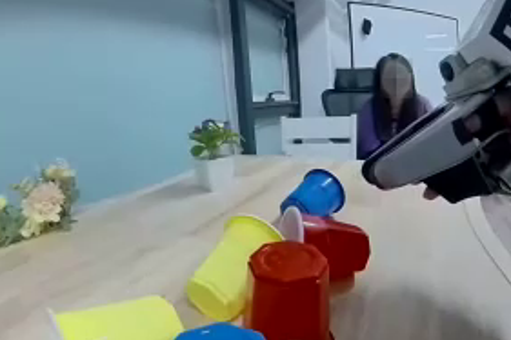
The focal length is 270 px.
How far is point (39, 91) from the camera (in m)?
0.727
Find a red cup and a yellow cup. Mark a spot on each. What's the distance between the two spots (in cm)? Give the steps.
Red cup: pixel (286, 311), depth: about 14.7 cm
Yellow cup: pixel (148, 320), depth: about 16.1 cm
Difference in the image plane: about 8.4 cm
Depth difference = 16.1 - 14.7 = 1.4 cm
Straight-line distance = sqrt(difference in the image plane^2 + depth difference^2) = sqrt(8.4^2 + 1.4^2) = 8.5 cm
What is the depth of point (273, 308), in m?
0.148
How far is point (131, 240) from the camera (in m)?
0.384
